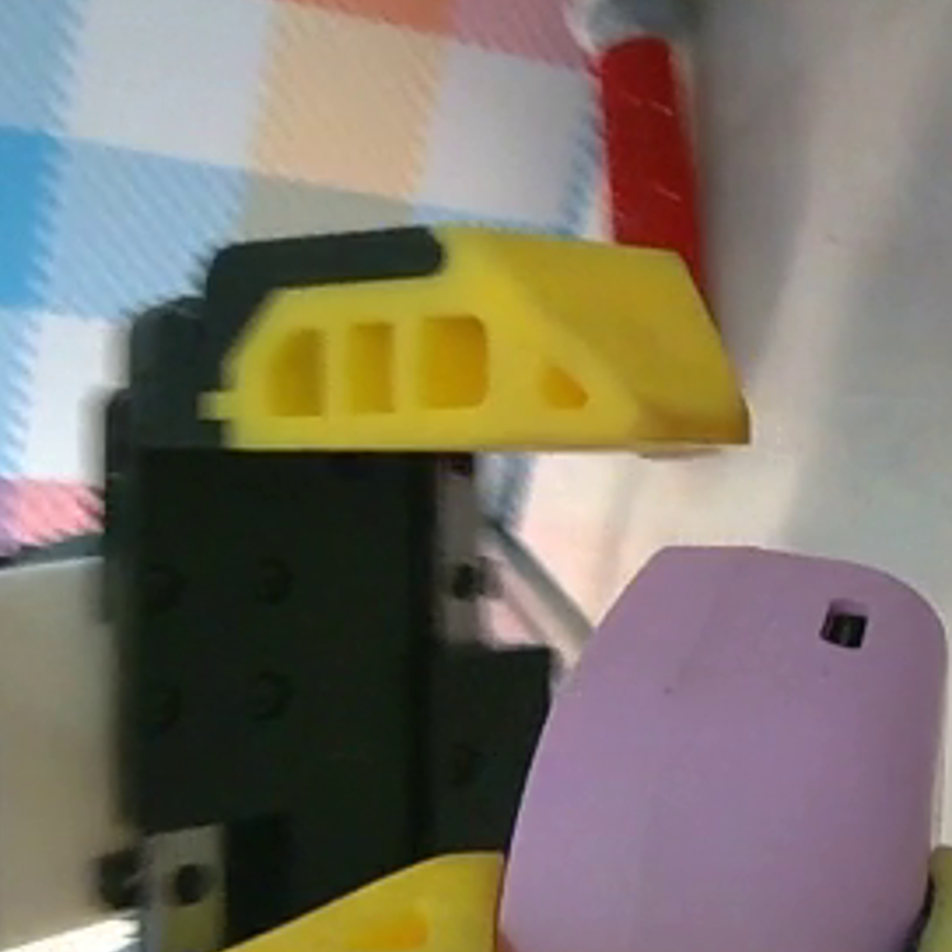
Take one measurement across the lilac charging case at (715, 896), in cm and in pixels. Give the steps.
Real size ≈ 2.4 cm
Edges: (504, 873), (914, 919)
Size in the image = sqrt((914 - 504)^2 + (919 - 873)^2) = 413 px
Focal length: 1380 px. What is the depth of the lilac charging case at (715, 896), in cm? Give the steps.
Depth = focal length * real size / size in the image = 1380 * 2.4 / 413 = 8.0 cm
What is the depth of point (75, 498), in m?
0.71
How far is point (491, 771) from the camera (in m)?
0.21
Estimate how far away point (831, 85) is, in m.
0.53
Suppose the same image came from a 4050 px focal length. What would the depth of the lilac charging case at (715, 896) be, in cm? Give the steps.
Depth = focal length * real size / size in the image = 4050 * 2.4 / 413 = 23.5 cm
